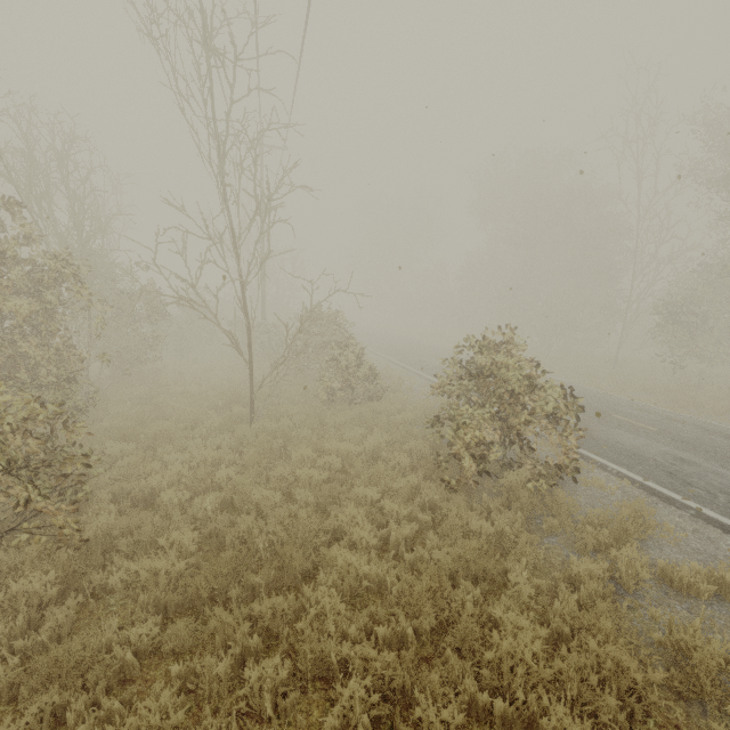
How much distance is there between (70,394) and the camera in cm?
799

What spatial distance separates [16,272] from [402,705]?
9.34 m

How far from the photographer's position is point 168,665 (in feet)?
12.9

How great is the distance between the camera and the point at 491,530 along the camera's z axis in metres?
6.11

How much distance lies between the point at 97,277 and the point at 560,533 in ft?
43.8

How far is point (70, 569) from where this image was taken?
4.55 meters

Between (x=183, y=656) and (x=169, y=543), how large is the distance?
76.1 inches

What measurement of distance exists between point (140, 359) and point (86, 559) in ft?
35.0

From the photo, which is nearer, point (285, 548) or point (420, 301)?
point (285, 548)

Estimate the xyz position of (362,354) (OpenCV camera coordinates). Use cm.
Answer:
(-10, -38, 1295)

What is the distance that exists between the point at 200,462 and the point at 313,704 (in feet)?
17.1

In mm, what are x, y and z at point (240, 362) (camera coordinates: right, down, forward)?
(-6582, -150, 19234)

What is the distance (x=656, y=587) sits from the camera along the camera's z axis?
518cm

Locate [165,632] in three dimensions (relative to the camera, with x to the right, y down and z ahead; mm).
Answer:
(-2164, 2908, 3969)

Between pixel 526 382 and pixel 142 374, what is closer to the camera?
pixel 526 382

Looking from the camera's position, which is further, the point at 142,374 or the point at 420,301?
the point at 420,301

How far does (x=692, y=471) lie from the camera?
8.54m

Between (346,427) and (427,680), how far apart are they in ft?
22.0

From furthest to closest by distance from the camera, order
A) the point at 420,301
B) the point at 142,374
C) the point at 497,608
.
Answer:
1. the point at 420,301
2. the point at 142,374
3. the point at 497,608

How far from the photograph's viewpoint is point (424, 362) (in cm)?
2188

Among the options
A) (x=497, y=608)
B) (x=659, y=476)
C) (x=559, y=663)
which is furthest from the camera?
(x=659, y=476)

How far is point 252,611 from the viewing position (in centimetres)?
446

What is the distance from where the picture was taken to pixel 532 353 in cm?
2925
